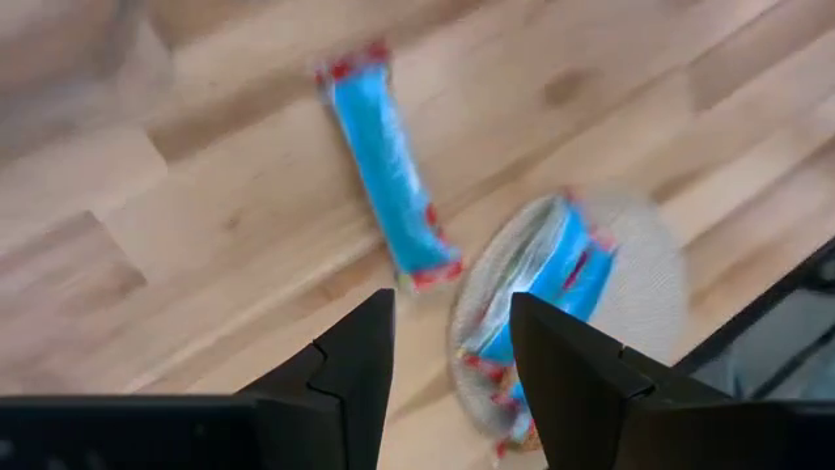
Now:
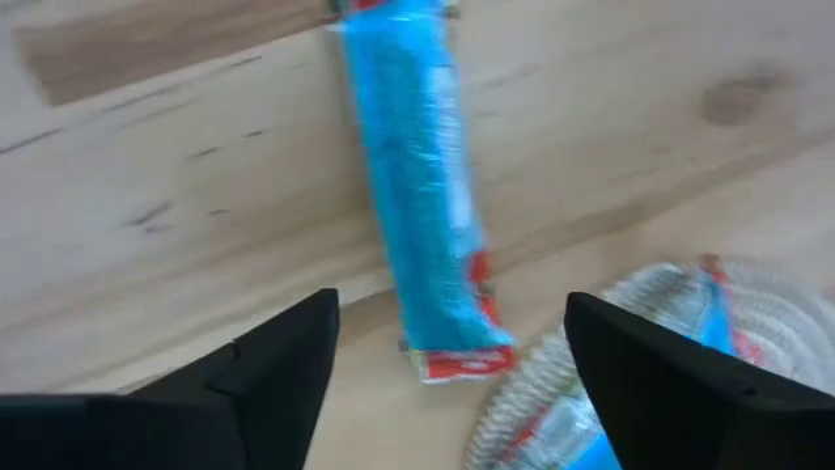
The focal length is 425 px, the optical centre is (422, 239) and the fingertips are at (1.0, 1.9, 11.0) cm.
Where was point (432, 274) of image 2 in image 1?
[406, 223]
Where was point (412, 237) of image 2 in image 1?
[390, 203]
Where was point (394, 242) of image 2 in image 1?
[380, 209]
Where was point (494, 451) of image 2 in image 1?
[464, 334]
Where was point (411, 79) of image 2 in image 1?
[373, 116]
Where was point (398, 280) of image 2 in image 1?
[386, 232]
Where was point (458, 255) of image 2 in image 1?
[418, 210]
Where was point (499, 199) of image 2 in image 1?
[435, 174]
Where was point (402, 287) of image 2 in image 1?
[389, 236]
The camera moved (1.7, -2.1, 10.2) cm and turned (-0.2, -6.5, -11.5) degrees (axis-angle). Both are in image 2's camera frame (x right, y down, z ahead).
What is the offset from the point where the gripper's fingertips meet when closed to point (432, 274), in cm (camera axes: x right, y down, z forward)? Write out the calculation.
Same point in image 1: (406, 223)
Lens distortion: small
With the camera's turn undone = (406, 223) rotated by (0.2, 6.5, 11.5) degrees = (458, 223)
Disparity in y = 223 - 274 = -51 px
Pixels from centre = 223 - 239 = -16 px
Depth = (focal length * move down - pixels from centre * move ahead) / disparity = (425 * (-2.1) - (-16) * 10.2) / (-51) = (-892.5 - (-163.2)) / (-51) = -729.3 / (-51) = 14.3 cm
Right of the camera = (x - centre x) * depth / focal length = (432 - 422) * 14.3 / 425 = 0.3 cm
Down from the camera = (y - centre y) * depth / focal length = (274 - 239) * 14.3 / 425 = 1.2 cm
Offset = (right, down, depth) - fingertips = (0.3, 1.2, 14.3) - (1.0, 1.9, 11.0) = (-0.7, -0.7, 3.3) cm
Between the fingers? no
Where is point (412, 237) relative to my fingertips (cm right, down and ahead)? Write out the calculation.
Same point in image 1: (390, 203)
Lens distortion: small
With the camera's turn undone = (390, 203) rotated by (0.2, 6.5, 11.5) degrees = (446, 201)
Disparity in y = 201 - 237 = -36 px
Pixels from centre = 201 - 239 = -38 px
Depth = (focal length * move down - pixels from centre * move ahead) / disparity = (425 * (-2.1) - (-38) * 10.2) / (-36) = (-892.5 - (-387.6)) / (-36) = -504.9 / (-36) = 14.0 cm
Right of the camera = (x - centre x) * depth / focal length = (412 - 422) * 14.0 / 425 = -0.3 cm
Down from the camera = (y - centre y) * depth / focal length = (237 - 239) * 14.0 / 425 = -0.1 cm
Offset = (right, down, depth) - fingertips = (-0.3, -0.1, 14.0) - (1.0, 1.9, 11.0) = (-1.3, -2.0, 3.0) cm
Between the fingers? no
